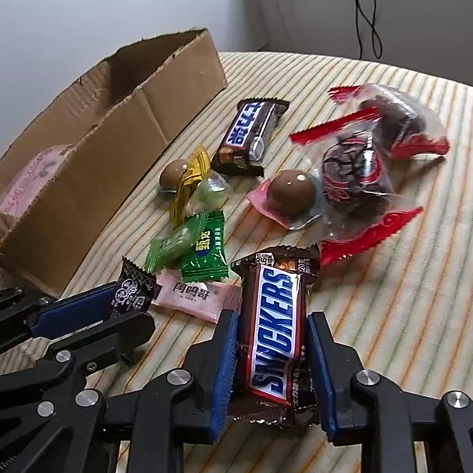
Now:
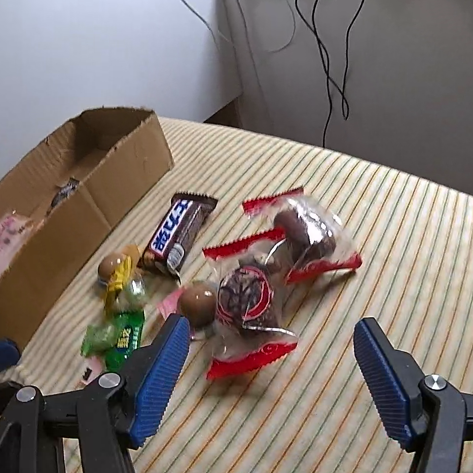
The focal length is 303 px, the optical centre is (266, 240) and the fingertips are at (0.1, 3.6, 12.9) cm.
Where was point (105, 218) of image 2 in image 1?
[162, 130]
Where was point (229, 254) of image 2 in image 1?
[320, 136]
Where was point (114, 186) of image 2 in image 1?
[170, 97]
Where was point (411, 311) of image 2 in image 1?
out of view
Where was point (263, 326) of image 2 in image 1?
[383, 192]
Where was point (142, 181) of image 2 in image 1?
[198, 96]
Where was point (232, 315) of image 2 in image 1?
[347, 183]
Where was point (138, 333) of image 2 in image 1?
[220, 234]
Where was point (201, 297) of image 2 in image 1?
[295, 183]
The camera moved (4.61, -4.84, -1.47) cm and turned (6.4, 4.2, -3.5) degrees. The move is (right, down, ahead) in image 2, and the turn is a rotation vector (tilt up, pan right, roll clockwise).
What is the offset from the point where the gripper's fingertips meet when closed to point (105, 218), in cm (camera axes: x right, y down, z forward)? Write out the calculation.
Match in image 1: (162, 130)
Lens distortion: too large to triangulate
Depth by eye ≈ 23.5 cm
Right of the camera ≈ -13.9 cm
Down from the camera ≈ -1.9 cm
Offset = (right, down, depth) - fingertips = (-13.9, -1.9, 23.5) - (0.1, 3.6, 12.9) = (-14.0, -5.5, 10.6) cm
Between the fingers? no
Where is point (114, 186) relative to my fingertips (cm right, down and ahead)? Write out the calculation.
Match in image 1: (170, 97)
Lens distortion: too large to triangulate
Depth by eye ≈ 23.3 cm
Right of the camera ≈ -13.1 cm
Down from the camera ≈ -4.6 cm
Offset = (right, down, depth) - fingertips = (-13.1, -4.6, 23.3) - (0.1, 3.6, 12.9) = (-13.2, -8.2, 10.4) cm
Between the fingers? no
